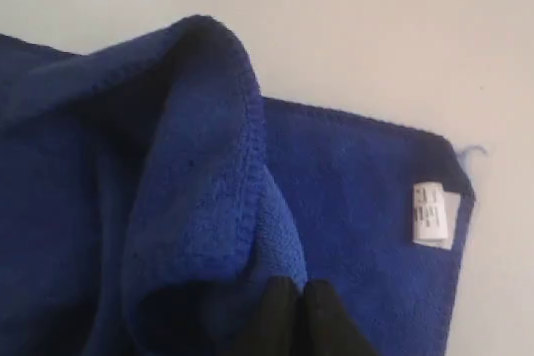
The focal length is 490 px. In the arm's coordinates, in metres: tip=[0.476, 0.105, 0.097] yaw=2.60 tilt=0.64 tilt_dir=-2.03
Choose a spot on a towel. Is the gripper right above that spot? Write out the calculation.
Towel: at (87, 299)
Going straight down, the gripper lands at: (304, 323)
Offset right in the image: about -0.086 m
Offset up in the image: about 0.008 m
Image right, in the arm's axes = (cos(yaw), sin(yaw)) = (cos(2.60), sin(2.60)) = (-0.857, 0.516)
Image up, in the arm's axes = (-sin(yaw), cos(yaw)) = (-0.516, -0.857)
Move = offset right * image right + offset up * image up = -0.086 * (-0.857, 0.516) + 0.008 * (-0.516, -0.857) = (0.070, -0.051) m
Target = tip + move = (0.476, 0.105) + (0.070, -0.051) = (0.546, 0.054) m
Distance to move = sqrt(0.070^2 + (-0.051)^2) = 0.087 m
Lined up (within 0.02 m)? 0.087 >= 0.02, so no
